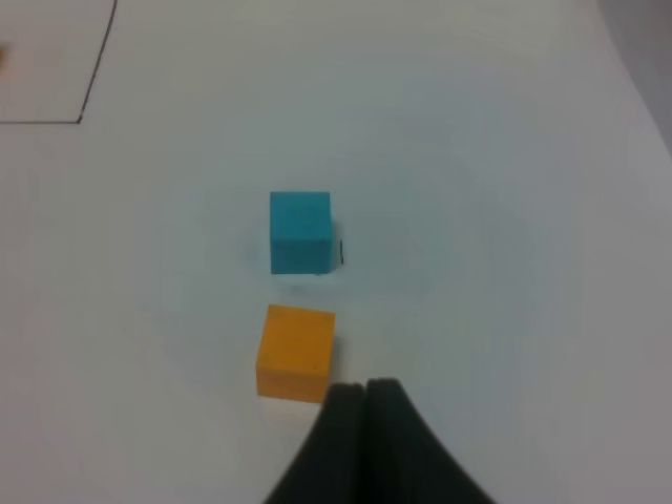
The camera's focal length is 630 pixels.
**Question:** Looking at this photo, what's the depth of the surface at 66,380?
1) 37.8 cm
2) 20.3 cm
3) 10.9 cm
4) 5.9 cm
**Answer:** 1) 37.8 cm

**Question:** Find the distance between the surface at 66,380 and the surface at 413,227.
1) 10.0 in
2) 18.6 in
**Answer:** 1) 10.0 in

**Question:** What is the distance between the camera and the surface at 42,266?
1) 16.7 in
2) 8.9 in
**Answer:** 1) 16.7 in

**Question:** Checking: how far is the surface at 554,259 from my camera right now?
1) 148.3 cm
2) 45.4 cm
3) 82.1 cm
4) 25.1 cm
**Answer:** 2) 45.4 cm

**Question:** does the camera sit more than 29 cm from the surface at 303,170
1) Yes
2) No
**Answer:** 1) Yes

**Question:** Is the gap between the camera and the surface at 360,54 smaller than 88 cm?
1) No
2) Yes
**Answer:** 2) Yes

